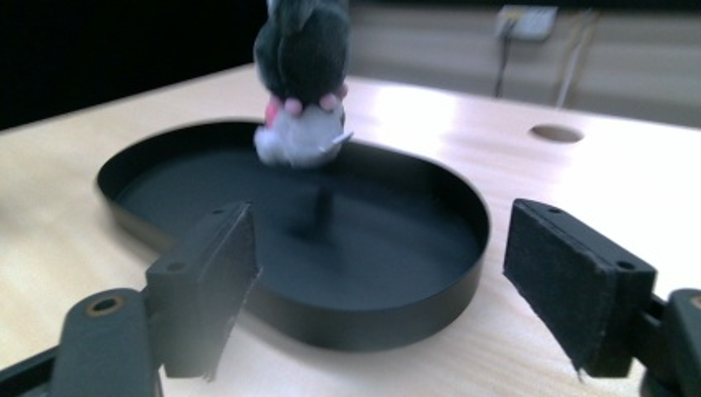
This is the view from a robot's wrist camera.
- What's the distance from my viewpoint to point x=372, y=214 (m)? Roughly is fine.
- Close to 0.26 meters.
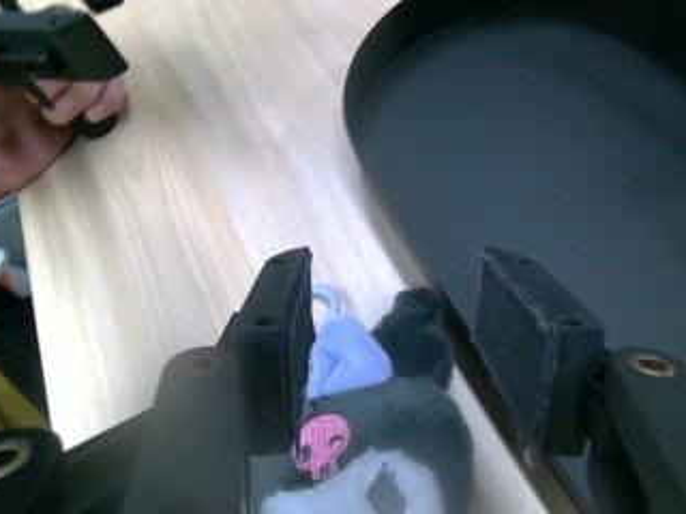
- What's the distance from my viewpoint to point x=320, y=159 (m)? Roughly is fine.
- Close to 0.23 meters.
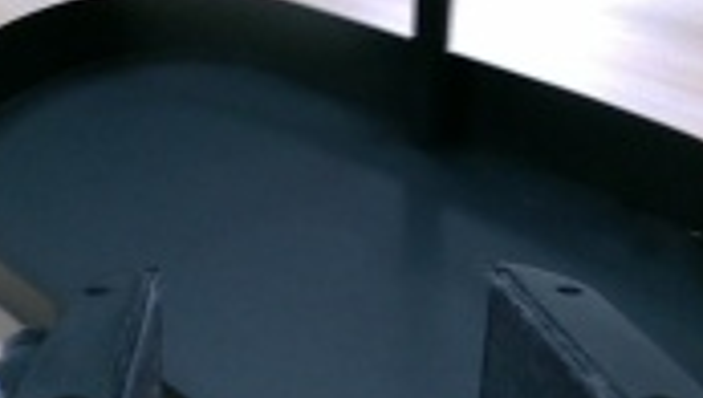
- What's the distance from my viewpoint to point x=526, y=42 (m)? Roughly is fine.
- Close to 0.37 meters.
